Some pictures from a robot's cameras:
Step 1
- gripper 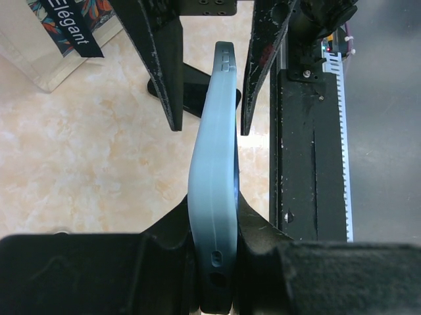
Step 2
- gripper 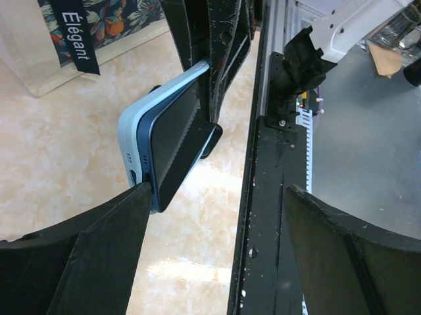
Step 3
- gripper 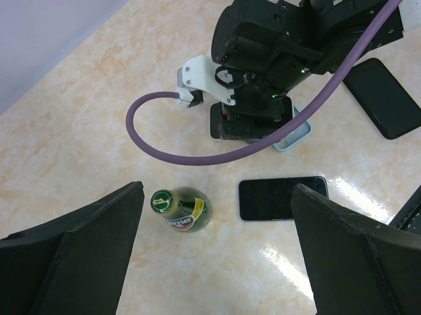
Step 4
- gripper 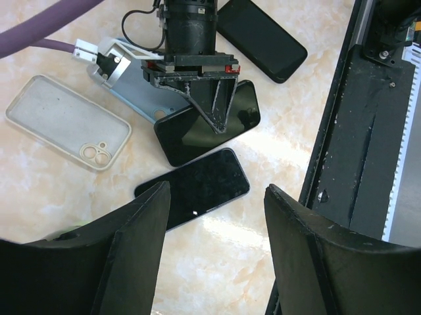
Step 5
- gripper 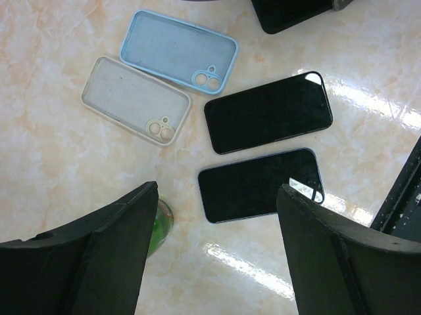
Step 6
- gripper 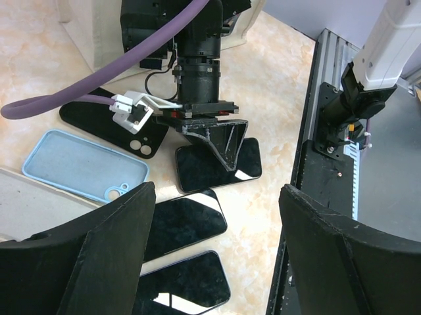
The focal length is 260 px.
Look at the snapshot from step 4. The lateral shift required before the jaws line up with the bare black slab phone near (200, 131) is 2.0 cm to the left.
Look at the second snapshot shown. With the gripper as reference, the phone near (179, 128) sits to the left.
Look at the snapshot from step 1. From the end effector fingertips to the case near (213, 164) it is 7.9 cm.
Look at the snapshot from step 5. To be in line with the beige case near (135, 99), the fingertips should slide 11.0 cm to the left.
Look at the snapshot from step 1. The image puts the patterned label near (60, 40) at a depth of 35.7 cm.
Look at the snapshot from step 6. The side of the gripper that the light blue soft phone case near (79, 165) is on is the left.
